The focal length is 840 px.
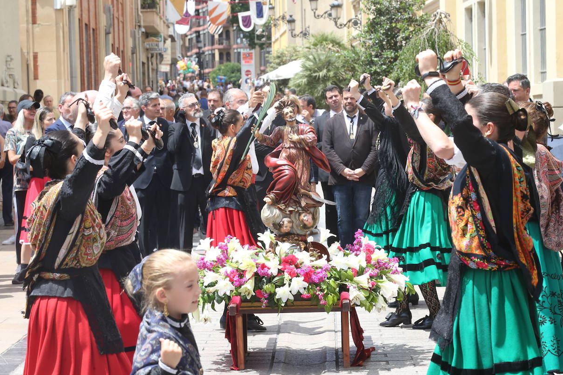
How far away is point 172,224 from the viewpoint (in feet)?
32.4

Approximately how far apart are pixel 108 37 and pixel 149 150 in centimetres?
2974

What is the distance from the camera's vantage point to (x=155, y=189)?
31.8 feet

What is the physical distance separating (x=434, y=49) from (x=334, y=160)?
298 inches

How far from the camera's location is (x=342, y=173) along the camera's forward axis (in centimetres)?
931

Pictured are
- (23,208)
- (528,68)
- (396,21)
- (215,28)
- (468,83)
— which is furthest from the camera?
(215,28)

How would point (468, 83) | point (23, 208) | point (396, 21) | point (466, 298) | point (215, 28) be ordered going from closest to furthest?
point (466, 298)
point (468, 83)
point (23, 208)
point (396, 21)
point (215, 28)

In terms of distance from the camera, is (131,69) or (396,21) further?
(131,69)

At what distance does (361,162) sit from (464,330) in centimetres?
549

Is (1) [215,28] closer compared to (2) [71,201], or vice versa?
(2) [71,201]

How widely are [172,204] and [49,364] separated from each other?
562 centimetres

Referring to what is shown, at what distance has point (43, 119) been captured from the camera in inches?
370

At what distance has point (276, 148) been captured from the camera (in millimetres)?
6996

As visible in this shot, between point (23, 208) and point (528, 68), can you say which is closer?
point (23, 208)

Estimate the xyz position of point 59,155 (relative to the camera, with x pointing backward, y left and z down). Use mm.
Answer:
(-4323, 1149, -168)

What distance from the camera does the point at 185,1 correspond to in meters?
35.2

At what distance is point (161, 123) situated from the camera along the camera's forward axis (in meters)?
9.76

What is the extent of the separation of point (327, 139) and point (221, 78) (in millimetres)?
62082

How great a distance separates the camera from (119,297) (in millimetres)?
4869

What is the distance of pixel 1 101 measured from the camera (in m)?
19.4

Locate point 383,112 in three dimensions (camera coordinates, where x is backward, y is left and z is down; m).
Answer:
(-7.51, -0.91, -0.68)

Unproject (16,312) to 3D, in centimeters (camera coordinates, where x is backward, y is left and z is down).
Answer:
(-804, 255, 120)

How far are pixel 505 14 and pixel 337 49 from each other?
34.2 ft
